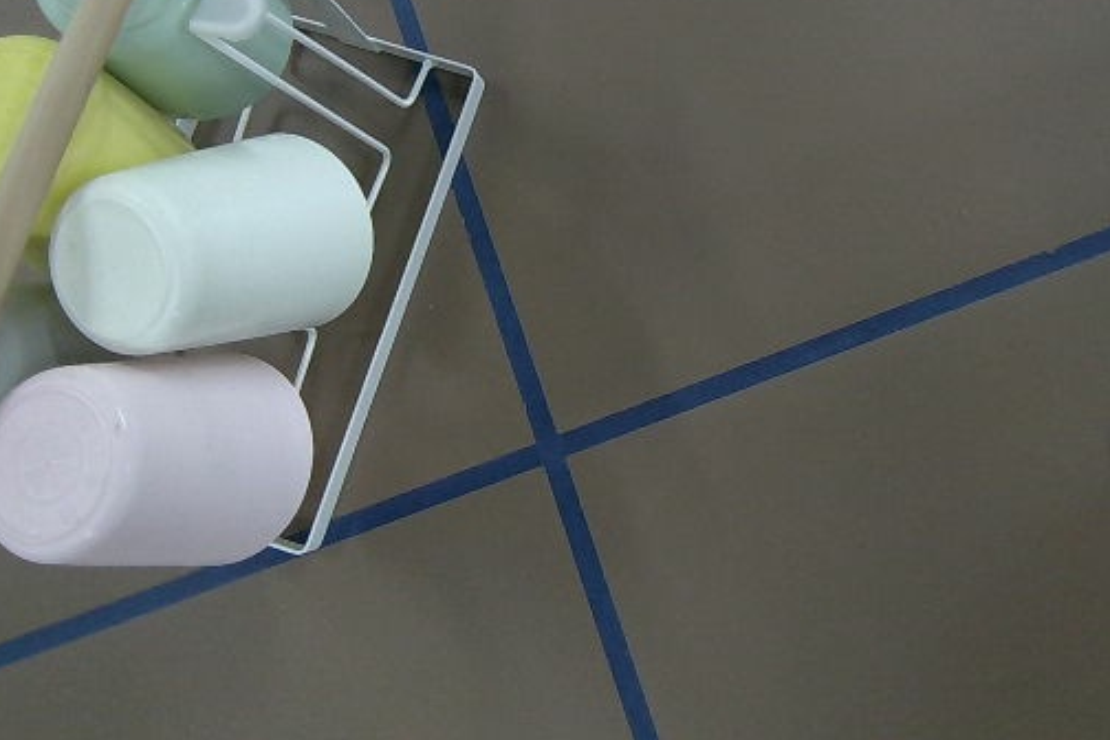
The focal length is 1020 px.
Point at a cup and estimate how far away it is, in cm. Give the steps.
Location: (166, 461)
Edges: (143, 362), (143, 564)
Size in pixels = 564 - 362 = 202 px
True size ≈ 6.3 cm
Depth = focal length × true size / size in pixels = 1020 × 6.3 / 202 = 31.8 cm
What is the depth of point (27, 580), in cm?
45.6
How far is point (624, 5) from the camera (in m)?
0.487
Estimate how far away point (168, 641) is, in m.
0.445
